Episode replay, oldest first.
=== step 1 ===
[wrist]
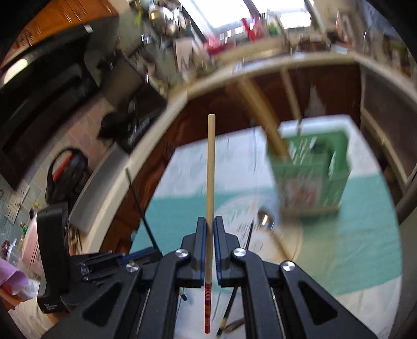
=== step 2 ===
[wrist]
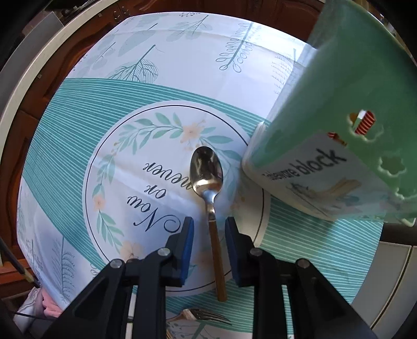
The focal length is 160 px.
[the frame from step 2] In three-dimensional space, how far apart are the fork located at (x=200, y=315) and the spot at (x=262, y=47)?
I get 39 cm.
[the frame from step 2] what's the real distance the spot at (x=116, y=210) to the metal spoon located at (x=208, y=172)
Roughly 11 cm in a straight line.
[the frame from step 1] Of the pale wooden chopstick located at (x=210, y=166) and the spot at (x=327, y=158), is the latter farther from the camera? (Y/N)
Y.
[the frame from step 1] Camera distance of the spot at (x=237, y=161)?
Approximately 49 cm.
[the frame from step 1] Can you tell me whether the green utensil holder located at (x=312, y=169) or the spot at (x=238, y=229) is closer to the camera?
Pretty sure it's the green utensil holder located at (x=312, y=169).
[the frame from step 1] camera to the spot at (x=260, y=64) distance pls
Around 76 cm.
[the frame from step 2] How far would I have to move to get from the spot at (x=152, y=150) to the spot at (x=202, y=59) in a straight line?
About 15 cm.
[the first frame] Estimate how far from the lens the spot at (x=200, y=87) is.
Around 91 cm.
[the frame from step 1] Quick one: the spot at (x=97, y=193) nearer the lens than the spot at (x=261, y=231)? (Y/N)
N.
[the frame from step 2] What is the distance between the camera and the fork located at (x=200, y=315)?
Close to 13 cm.
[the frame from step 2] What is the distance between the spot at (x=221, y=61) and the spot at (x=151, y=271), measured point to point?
About 24 cm, straight-line.
